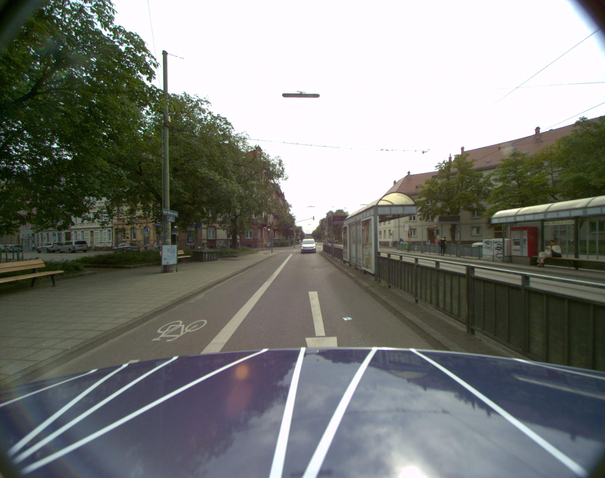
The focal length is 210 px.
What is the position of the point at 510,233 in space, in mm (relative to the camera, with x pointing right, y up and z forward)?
(11534, 429, 11863)

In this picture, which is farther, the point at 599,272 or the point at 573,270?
the point at 573,270

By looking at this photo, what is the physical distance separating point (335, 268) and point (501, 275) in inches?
290

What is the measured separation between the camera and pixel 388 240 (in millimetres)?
45605

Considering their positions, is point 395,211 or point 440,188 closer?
point 395,211

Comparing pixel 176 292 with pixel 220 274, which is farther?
pixel 220 274

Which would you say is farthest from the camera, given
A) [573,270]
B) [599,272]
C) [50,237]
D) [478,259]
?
[50,237]

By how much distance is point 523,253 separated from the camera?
36.3ft

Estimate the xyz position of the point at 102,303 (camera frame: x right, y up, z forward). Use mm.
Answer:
(-5241, -1625, 5545)

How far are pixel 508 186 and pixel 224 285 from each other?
103 feet

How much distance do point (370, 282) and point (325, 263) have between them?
7260mm

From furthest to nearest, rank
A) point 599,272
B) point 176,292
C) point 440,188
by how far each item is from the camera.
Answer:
point 440,188 → point 599,272 → point 176,292

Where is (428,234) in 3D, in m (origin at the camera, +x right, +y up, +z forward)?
(23.91, 1.23, 40.75)

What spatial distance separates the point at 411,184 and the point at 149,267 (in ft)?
151

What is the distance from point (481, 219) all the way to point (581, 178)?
68.2 feet

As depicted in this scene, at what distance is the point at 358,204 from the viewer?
4360 cm

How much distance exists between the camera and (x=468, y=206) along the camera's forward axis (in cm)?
3052

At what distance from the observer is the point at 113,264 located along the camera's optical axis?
1140cm

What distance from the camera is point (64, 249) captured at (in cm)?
3416

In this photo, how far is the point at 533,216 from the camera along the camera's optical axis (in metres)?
9.77

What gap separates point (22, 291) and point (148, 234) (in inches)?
1063

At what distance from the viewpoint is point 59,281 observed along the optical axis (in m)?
7.45

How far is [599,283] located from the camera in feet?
23.1
